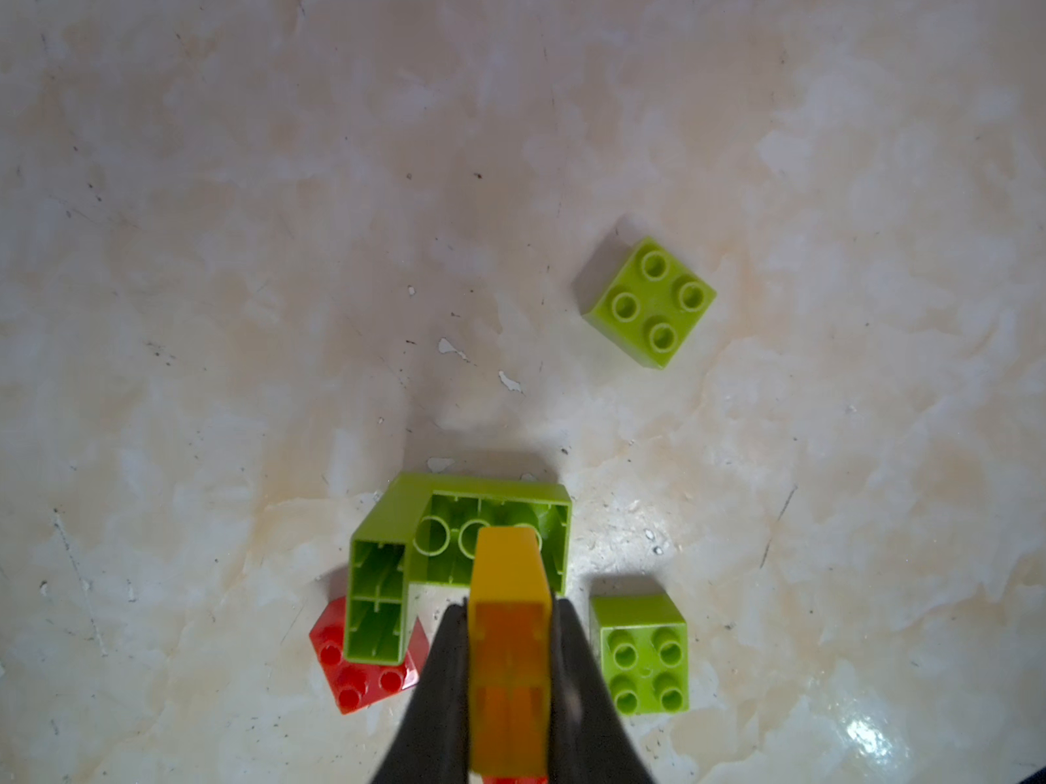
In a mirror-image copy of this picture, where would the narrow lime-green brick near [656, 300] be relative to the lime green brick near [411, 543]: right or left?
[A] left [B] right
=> [A] left
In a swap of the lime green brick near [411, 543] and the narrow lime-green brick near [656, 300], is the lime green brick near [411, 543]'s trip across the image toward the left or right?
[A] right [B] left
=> [A] right
